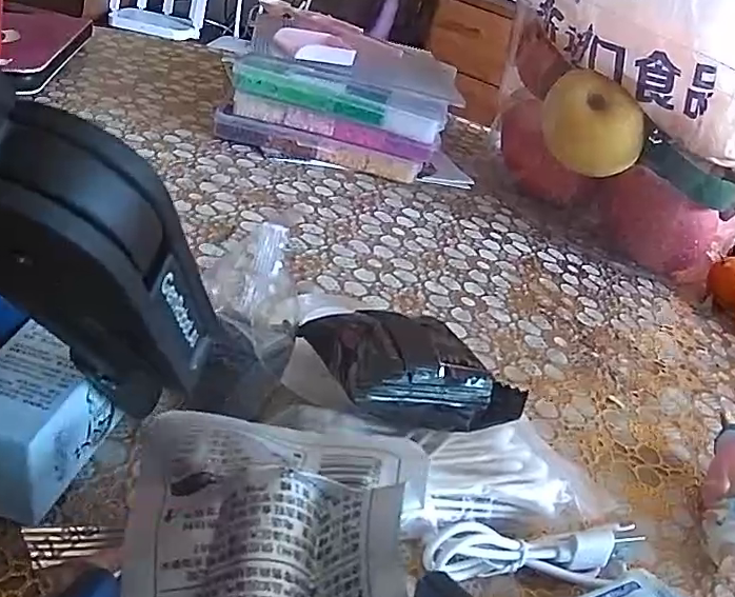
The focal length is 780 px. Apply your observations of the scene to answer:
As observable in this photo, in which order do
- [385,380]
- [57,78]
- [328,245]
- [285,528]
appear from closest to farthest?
[285,528]
[385,380]
[328,245]
[57,78]

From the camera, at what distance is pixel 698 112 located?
0.41m

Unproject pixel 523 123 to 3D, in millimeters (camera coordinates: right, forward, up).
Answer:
(104, 503, 116)

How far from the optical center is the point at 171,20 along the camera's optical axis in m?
1.84

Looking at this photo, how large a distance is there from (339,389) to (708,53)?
0.30 metres

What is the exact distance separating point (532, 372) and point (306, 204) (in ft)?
0.51

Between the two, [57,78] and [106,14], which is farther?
[106,14]

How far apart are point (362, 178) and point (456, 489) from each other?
275 mm

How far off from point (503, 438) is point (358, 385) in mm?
56

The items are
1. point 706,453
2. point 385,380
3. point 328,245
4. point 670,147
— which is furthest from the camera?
point 670,147

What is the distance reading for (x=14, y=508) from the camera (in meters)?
0.19

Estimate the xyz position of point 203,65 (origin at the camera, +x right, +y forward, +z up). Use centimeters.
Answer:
(-12.6, 60.1, 18.9)

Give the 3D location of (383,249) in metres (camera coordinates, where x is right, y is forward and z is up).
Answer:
(0.008, 0.400, 0.025)

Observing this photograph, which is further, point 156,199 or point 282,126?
point 282,126

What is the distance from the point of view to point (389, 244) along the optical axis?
405mm

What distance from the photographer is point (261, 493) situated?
159 millimetres

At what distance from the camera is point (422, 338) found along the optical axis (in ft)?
0.80

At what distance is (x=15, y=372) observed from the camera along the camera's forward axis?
20.1 centimetres

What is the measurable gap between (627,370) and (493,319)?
0.07 meters

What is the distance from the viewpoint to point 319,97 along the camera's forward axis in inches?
18.07

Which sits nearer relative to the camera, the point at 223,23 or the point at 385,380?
the point at 385,380

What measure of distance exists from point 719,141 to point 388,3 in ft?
4.36

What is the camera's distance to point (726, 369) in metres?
0.41
